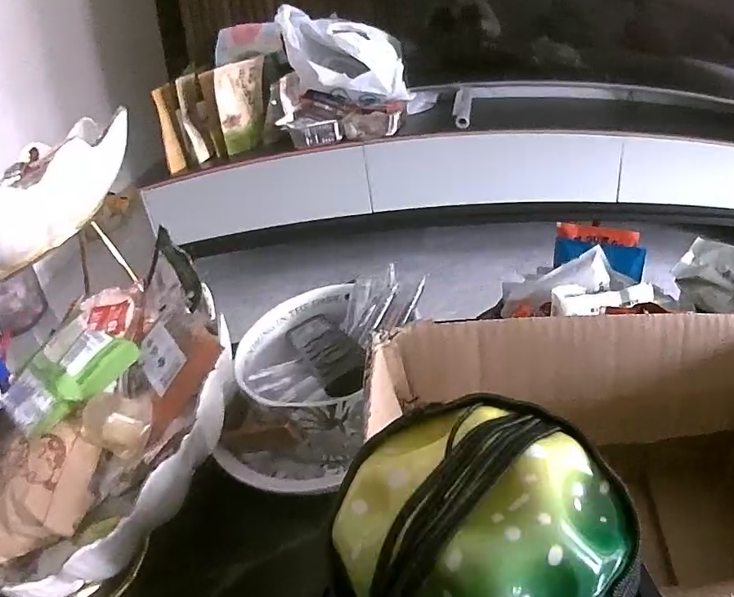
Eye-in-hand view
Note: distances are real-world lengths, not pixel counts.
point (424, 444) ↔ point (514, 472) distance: 1.7 cm
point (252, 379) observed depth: 37.5 cm
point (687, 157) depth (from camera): 110.4 cm
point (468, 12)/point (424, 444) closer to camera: point (424, 444)
